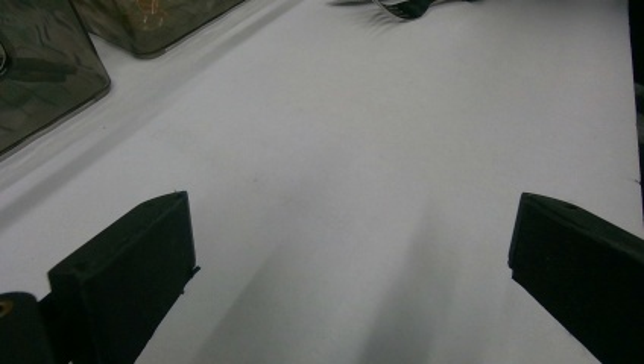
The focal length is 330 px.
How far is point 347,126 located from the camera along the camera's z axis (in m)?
0.17

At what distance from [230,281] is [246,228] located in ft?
0.07

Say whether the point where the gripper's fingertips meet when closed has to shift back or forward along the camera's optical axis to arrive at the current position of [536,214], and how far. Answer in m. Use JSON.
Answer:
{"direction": "back", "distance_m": 0.037}

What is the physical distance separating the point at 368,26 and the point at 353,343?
0.21 meters

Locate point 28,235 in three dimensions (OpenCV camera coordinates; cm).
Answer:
(-11.0, 2.0, 12.3)

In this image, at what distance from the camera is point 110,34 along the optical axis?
7.38 inches

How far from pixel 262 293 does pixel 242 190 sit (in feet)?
0.15

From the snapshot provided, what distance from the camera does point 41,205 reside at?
0.13m

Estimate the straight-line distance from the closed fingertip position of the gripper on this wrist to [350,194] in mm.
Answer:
35

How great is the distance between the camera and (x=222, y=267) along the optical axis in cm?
12.3

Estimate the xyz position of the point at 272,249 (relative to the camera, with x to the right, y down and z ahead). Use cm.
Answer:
(-1.9, 2.6, 12.9)

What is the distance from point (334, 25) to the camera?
231 mm

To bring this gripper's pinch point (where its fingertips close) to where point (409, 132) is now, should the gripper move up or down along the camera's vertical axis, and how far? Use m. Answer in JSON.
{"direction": "up", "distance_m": 0.034}

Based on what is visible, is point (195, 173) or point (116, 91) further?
point (116, 91)

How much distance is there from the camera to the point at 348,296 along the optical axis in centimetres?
12.2

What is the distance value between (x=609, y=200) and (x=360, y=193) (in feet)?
0.41

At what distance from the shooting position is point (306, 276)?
12.4 centimetres

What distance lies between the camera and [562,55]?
239 millimetres

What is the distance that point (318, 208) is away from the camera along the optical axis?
142 millimetres

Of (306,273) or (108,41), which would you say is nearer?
(306,273)

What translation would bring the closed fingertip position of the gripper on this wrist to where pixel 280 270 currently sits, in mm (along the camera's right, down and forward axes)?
(-25, 26, 11)

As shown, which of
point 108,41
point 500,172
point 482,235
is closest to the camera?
point 482,235

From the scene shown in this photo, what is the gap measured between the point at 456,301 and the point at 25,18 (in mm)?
197

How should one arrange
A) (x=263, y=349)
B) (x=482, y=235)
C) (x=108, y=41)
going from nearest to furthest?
(x=263, y=349) → (x=482, y=235) → (x=108, y=41)

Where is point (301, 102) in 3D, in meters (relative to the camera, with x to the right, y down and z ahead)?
(-0.011, -0.044, 0.181)

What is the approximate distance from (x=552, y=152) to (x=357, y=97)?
110mm
